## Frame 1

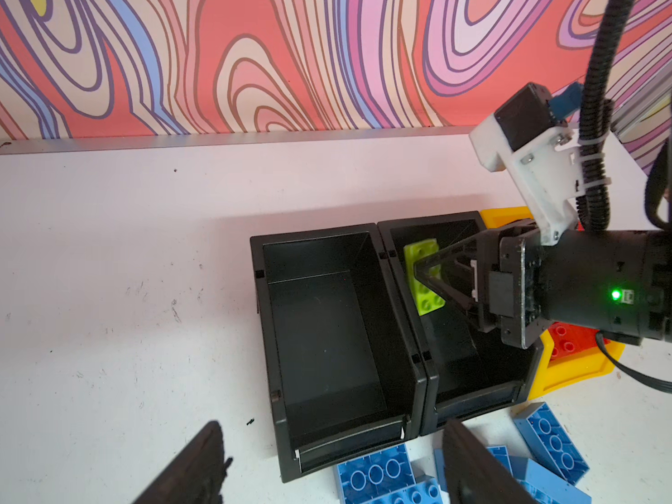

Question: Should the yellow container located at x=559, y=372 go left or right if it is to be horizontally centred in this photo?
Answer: left

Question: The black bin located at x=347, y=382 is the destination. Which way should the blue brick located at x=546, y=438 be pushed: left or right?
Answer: left

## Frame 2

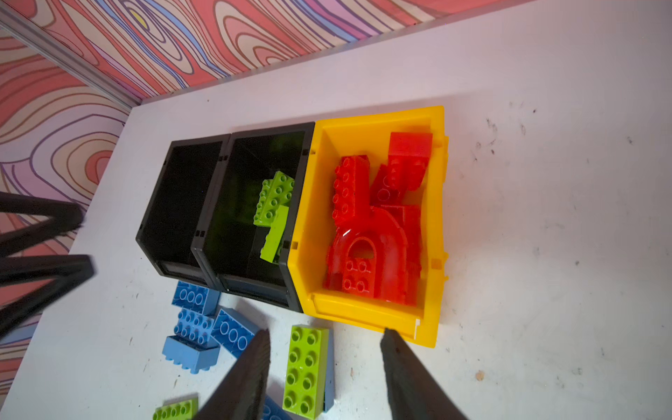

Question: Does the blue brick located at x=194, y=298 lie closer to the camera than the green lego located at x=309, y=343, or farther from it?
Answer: farther

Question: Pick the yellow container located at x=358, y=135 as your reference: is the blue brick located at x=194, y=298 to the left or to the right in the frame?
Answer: left

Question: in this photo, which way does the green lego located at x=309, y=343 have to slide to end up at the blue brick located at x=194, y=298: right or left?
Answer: left

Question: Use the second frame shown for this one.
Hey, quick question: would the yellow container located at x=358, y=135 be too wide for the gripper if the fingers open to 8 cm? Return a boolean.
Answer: true

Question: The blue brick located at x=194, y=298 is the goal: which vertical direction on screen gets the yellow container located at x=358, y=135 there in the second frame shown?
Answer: down

